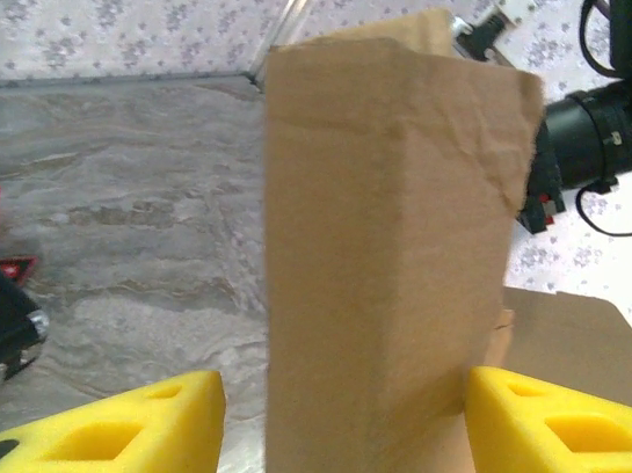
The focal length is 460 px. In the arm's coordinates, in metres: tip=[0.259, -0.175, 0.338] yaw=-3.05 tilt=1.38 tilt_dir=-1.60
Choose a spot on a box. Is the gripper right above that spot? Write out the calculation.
Box: pixel (398, 140)
Spot straight below the gripper: (342, 394)
Error right in the image ≈ -0.018 m (as if seen from straight overhead; perspective puts the point's pixel right of the landing spot)
Error up in the image ≈ 0.011 m
Image right, in the arm's axes = (cos(yaw), sin(yaw)) = (cos(-3.05), sin(-3.05)) = (-0.996, -0.091)
Image up, in the arm's axes = (-sin(yaw), cos(yaw)) = (0.091, -0.996)
Move = error right × image right + error up × image up = -0.018 × (-0.996, -0.091) + 0.011 × (0.091, -0.996) = (0.019, -0.009) m
Goal = tip + move = (0.259, -0.175) + (0.019, -0.009) = (0.278, -0.184) m
Length of the move = √(0.019² + (-0.009)²) = 0.021 m
Lined up (within 0.02 m)? 0.021 ≥ 0.02, so no
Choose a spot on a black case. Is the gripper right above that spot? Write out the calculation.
Black case: pixel (4, 326)
Spot straight below the gripper: (342, 394)
Error right in the image ≈ -0.120 m
Error up in the image ≈ 0.147 m
Image right, in the arm's axes = (cos(yaw), sin(yaw)) = (cos(-3.05), sin(-3.05)) = (-0.996, -0.091)
Image up, in the arm's axes = (-sin(yaw), cos(yaw)) = (0.091, -0.996)
Move = error right × image right + error up × image up = -0.120 × (-0.996, -0.091) + 0.147 × (0.091, -0.996) = (0.133, -0.135) m
Goal = tip + move = (0.259, -0.175) + (0.133, -0.135) = (0.392, -0.310) m
Length of the move = √(0.133² + (-0.135)²) = 0.190 m
Lined up (within 0.02 m)? 0.190 ≥ 0.02, so no
